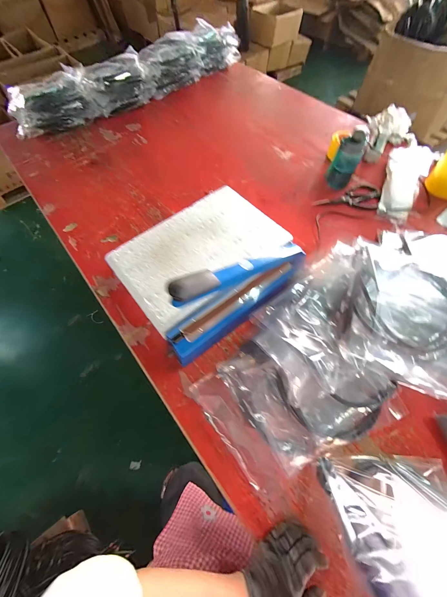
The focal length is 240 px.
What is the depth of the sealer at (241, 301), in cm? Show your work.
Opposite edges: (166, 340), (294, 243)
Physical size: about 34.4 cm
Apparent size = sqrt((294 - 166)^2 + (340 - 243)^2) = 161 px
Distance = focal length * physical size / apparent size = 240 * 34.4 / 161 = 51.3 cm
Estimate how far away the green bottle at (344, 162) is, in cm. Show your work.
Opposite edges: (362, 126), (333, 189)
Physical size: about 21.7 cm
Apparent size = sqrt((362 - 333)^2 + (189 - 126)^2) = 69 px
Distance = focal length * physical size / apparent size = 240 * 21.7 / 69 = 75.5 cm
